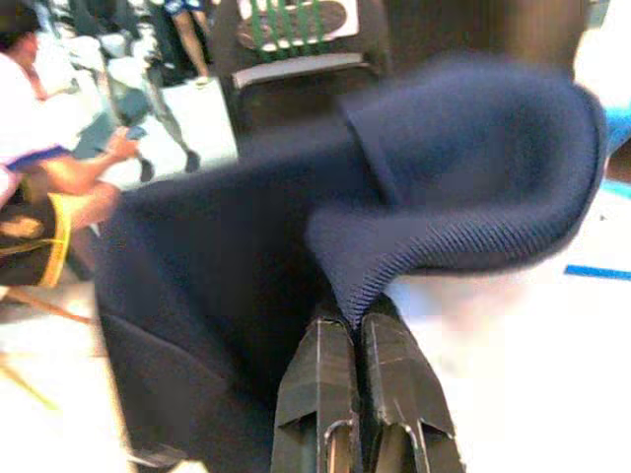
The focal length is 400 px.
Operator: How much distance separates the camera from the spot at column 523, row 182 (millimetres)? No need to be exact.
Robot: The camera is 93 mm from the spot at column 523, row 182.
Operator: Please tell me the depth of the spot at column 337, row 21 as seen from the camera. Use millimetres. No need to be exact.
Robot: Around 890 mm.
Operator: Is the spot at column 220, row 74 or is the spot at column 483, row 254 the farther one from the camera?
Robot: The spot at column 220, row 74 is the more distant one.
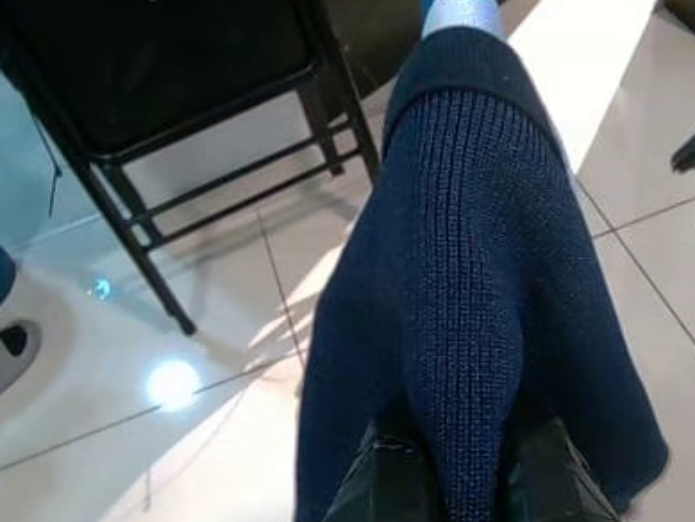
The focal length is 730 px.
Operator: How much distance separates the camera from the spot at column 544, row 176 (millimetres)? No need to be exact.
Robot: The camera is 89 mm from the spot at column 544, row 176.
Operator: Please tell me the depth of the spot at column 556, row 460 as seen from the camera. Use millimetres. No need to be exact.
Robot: Around 74 mm.
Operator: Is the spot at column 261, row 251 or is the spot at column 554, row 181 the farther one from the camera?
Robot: The spot at column 261, row 251 is the more distant one.
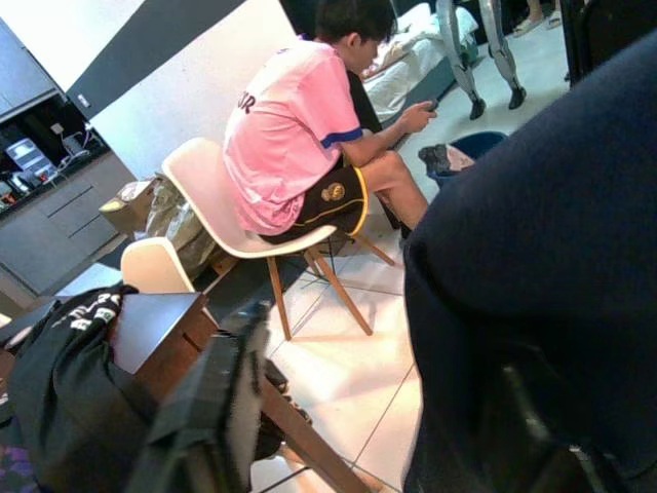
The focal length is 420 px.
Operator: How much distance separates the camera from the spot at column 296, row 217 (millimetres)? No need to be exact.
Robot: The camera is 1123 mm from the spot at column 296, row 217.
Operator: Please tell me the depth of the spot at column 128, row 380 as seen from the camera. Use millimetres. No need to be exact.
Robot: Around 486 mm.
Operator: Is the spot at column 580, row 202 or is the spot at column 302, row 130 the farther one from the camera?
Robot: The spot at column 302, row 130 is the more distant one.
